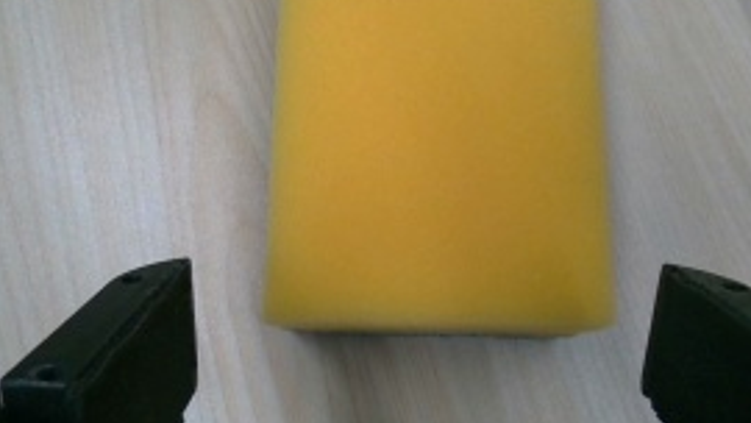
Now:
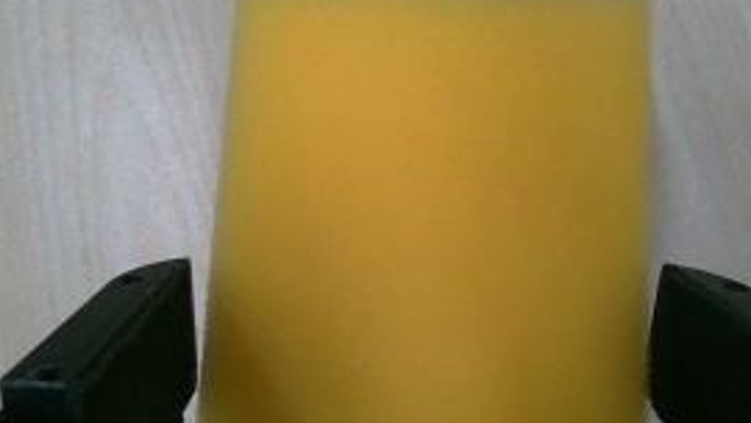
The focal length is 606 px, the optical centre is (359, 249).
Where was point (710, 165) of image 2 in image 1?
[642, 8]
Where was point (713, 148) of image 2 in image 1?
out of view
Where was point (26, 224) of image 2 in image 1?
[100, 68]
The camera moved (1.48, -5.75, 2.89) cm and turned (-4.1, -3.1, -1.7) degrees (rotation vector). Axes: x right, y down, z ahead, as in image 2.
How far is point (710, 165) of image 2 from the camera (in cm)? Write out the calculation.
In image 1: (642, 8)
Lens distortion: small
Without the rotation = (642, 8) rotated by (4.1, 3.1, 1.7) degrees = (701, -42)
Parallax in y = -42 − 165 = -207 px
Pixels from centre = -42 − 249 = -291 px
Depth = (focal length × move down − pixels from centre × move ahead) ÷ parallax = (606 × (-5.75) − (-291) × 2.89) ÷ (-207) = (-3484.5 − (-840.99)) ÷ (-207) = -2643.51 ÷ (-207) = 12.8 cm
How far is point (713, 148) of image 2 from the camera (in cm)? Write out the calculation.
In image 1: out of view, so can't triangulate
Depth ≈ 12.7 cm
